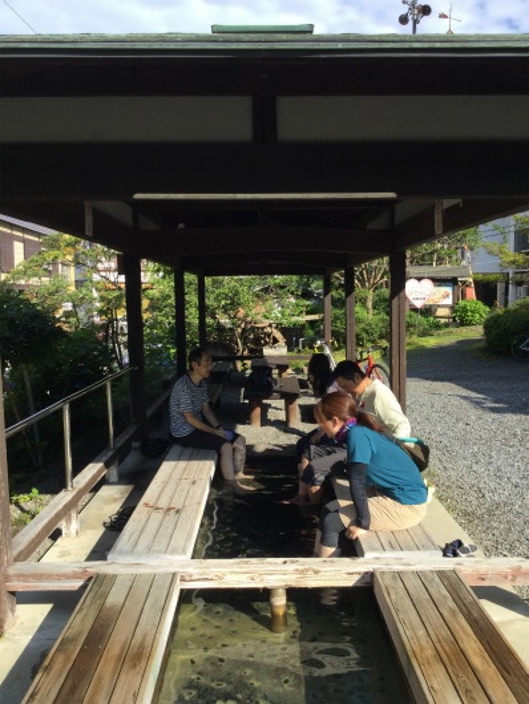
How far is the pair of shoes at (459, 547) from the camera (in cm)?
341.8
